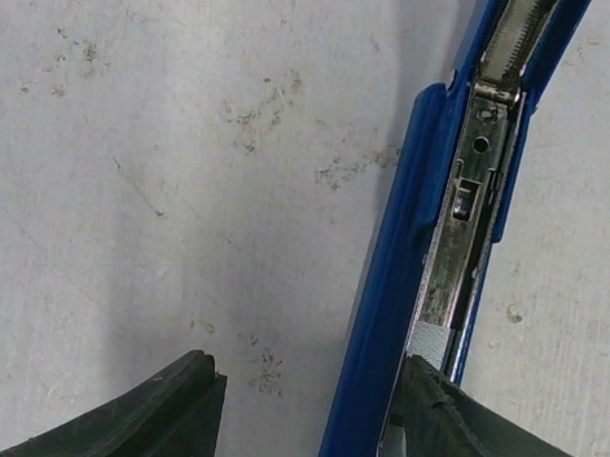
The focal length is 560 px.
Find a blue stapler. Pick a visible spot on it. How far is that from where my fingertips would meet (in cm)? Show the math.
Where the fingertips would meet: at (306, 364), depth ≈ 14.9 cm
Blue stapler: at (440, 229), depth ≈ 15.2 cm
Forward = object depth - fingertip depth = 15.2 - 14.9 = 0.3 cm
Right of the fingertips ≈ 3.6 cm
Down from the fingertips ≈ -3.6 cm
Total distance = √(forward² + right² + down²) = √(0.3² + 3.6² + (-3.6)²) = 5.1 cm
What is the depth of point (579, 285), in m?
0.184
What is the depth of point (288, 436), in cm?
17.0
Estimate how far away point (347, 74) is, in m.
0.172
